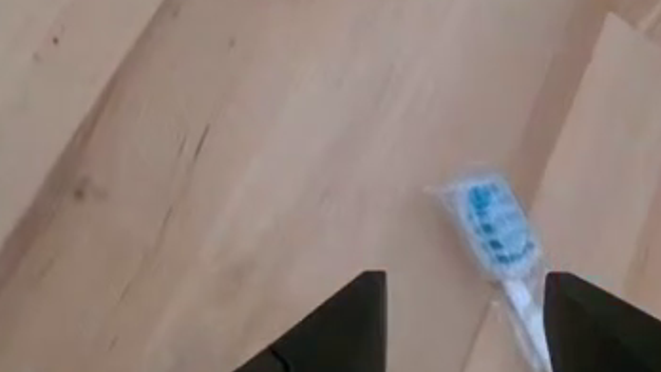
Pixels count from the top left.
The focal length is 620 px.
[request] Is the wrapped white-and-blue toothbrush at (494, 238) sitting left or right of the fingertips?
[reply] right
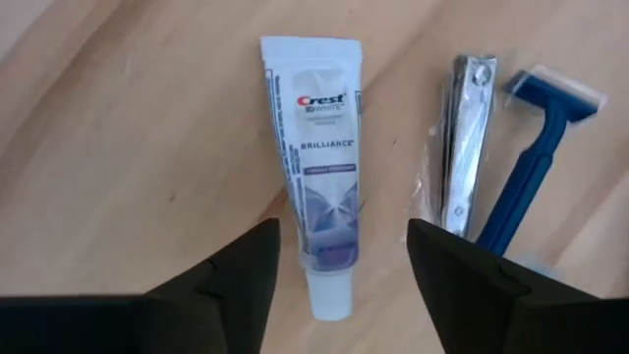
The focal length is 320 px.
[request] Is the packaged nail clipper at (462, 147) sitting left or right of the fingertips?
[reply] right
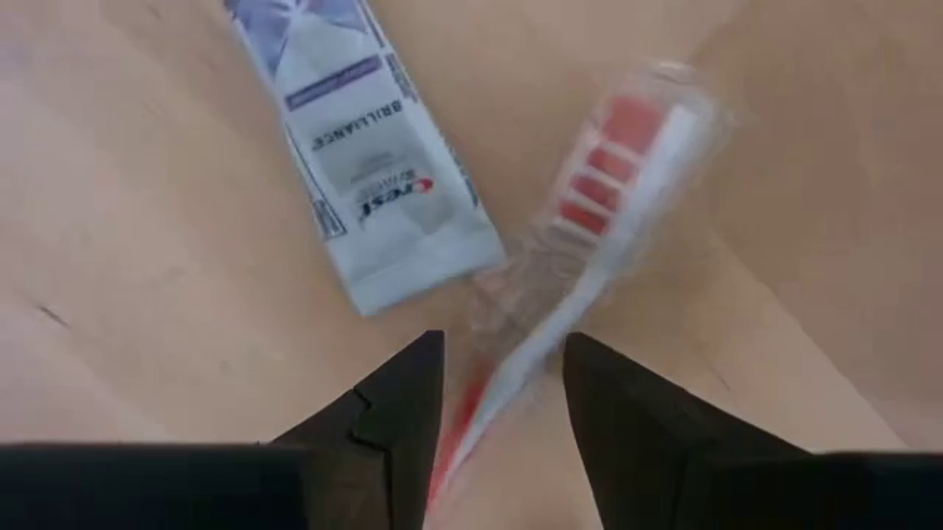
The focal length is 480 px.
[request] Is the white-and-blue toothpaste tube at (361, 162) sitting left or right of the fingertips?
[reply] left
